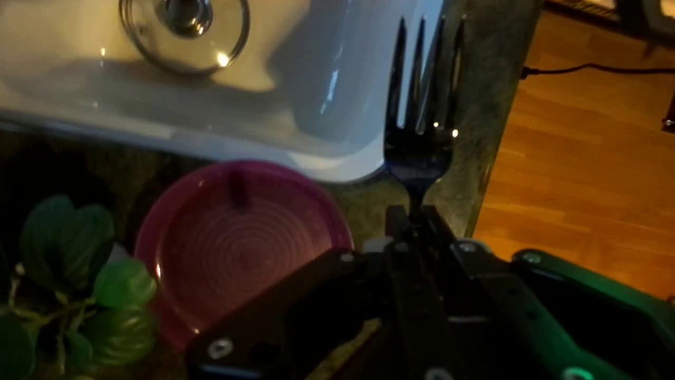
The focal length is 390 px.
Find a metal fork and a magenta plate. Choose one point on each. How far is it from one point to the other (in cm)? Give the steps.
Metal fork: pixel (418, 141), depth ≈ 16.0 cm
Magenta plate: pixel (242, 222), depth ≈ 34.6 cm
Offset across the image ≈ 12.9 cm
Depth offset = 34.6 − 16.0 = 18.6 cm
Total distance = √(offset across the image² + depth offset²) = √(12.9² + 18.6²) = 22.6 cm
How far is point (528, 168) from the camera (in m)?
1.372
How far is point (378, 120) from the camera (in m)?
0.405
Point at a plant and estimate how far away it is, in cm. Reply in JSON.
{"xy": [76, 315], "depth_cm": 24.9}
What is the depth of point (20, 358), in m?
0.192
